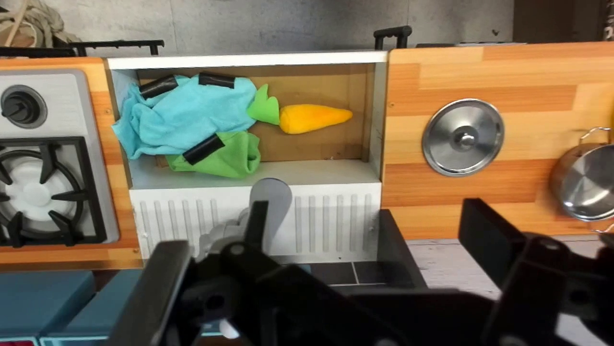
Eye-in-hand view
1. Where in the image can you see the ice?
no ice in view
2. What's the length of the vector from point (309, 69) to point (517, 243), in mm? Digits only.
401
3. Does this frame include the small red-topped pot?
no
